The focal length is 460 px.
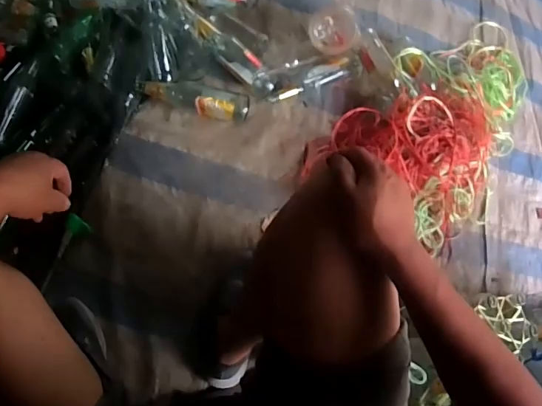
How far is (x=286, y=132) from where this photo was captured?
1060mm

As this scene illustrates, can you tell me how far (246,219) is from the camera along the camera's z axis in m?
0.991

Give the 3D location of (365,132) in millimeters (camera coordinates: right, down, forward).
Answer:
(219, -165, 1040)

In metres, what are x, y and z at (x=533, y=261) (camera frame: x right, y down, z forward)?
(0.682, 0.172, 1.054)

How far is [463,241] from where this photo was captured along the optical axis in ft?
3.383

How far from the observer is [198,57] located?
1.056 metres

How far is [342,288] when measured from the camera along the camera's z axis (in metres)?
0.462

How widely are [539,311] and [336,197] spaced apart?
0.689 m

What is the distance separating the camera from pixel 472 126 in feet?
3.369

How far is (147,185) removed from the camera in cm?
97.7

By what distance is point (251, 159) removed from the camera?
103.8cm

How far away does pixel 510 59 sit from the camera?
123.4 cm

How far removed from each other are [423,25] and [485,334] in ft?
3.586

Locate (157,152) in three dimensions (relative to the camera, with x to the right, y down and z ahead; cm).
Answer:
(-25.7, -10.6, 99.7)
